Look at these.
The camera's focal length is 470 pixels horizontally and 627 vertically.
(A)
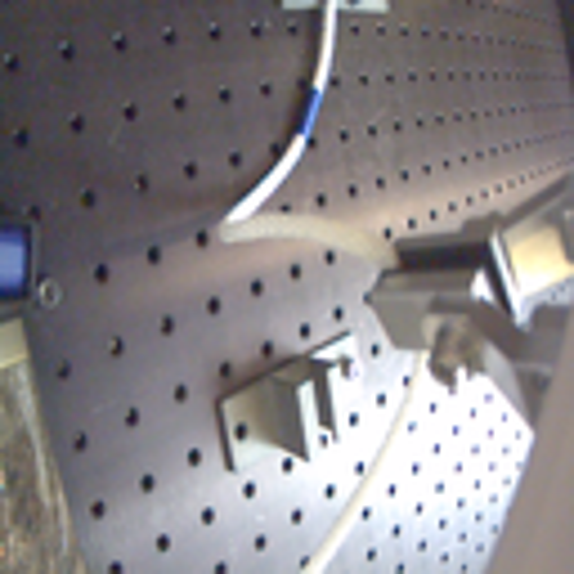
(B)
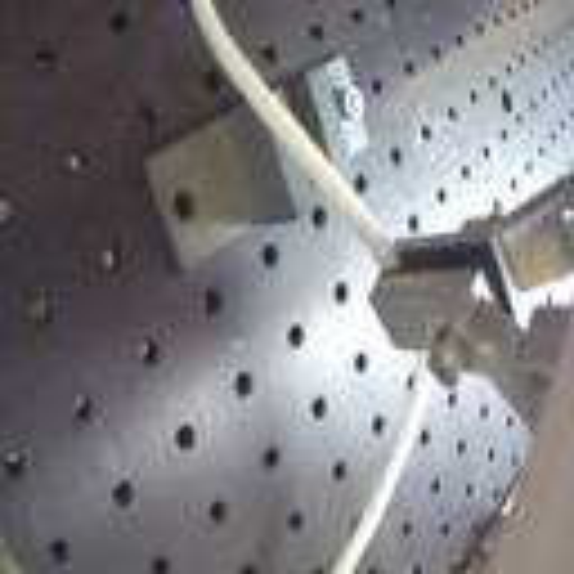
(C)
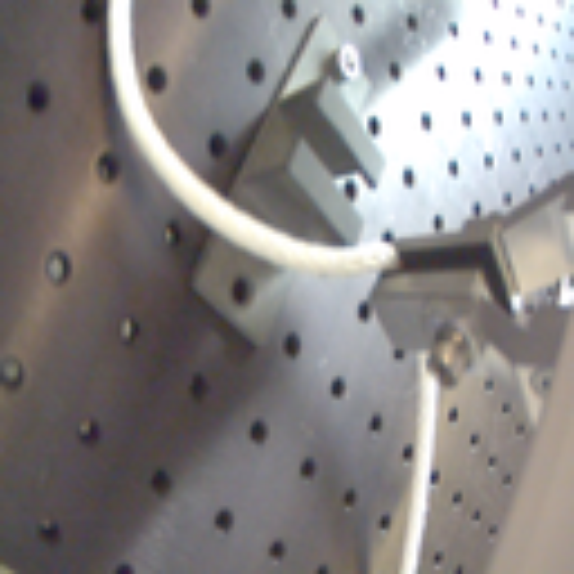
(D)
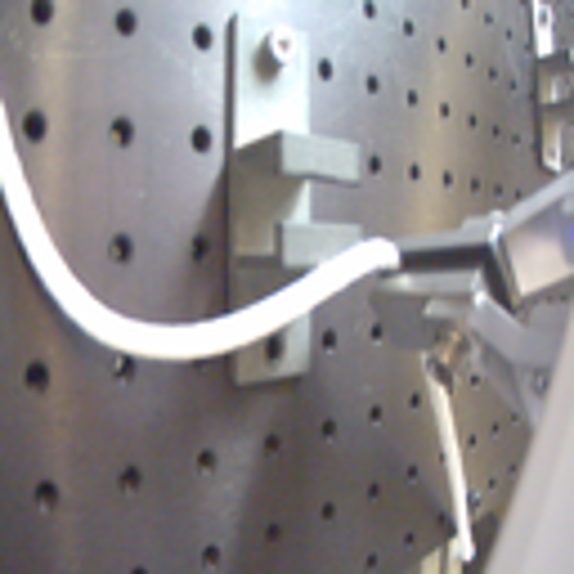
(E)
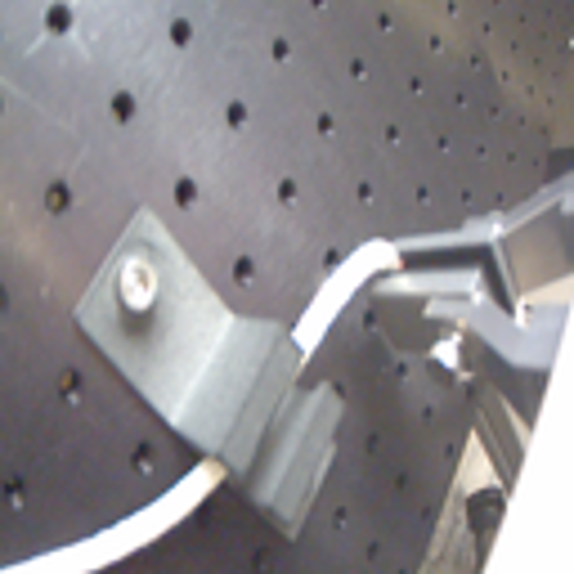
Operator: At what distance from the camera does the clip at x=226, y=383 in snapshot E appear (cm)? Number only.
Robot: 11.5
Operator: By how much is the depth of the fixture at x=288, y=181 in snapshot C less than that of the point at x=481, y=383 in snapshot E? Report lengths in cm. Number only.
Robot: 9.6
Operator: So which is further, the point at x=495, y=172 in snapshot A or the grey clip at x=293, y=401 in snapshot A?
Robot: point at x=495, y=172 in snapshot A
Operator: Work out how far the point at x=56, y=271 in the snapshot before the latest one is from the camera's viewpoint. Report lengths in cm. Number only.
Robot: 10.5
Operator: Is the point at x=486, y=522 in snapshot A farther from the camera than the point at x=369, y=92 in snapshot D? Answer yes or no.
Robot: Yes.
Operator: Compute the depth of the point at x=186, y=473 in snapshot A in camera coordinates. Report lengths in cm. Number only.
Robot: 21.0
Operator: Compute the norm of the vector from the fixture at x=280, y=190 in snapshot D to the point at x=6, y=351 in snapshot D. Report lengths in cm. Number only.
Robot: 8.9
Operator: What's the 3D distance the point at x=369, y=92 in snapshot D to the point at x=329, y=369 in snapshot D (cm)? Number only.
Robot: 8.7
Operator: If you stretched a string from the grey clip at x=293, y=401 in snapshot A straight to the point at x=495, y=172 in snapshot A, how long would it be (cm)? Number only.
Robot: 25.2
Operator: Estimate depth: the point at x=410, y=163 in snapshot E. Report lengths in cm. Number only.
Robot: 18.3
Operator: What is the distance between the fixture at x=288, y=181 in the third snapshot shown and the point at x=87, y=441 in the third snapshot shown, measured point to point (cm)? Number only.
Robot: 7.8
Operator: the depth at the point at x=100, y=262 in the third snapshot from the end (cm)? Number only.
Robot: 11.9
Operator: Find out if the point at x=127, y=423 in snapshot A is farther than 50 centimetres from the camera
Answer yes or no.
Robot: No.
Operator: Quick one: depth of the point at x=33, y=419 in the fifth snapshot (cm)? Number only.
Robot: 10.1
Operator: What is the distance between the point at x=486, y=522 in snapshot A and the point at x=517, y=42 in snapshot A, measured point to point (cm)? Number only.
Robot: 33.9
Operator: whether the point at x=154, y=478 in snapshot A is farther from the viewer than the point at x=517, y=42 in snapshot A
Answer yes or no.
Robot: No.
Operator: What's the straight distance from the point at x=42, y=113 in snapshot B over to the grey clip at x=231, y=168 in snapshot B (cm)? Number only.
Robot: 6.1
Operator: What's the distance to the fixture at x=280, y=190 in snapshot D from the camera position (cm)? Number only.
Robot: 14.9
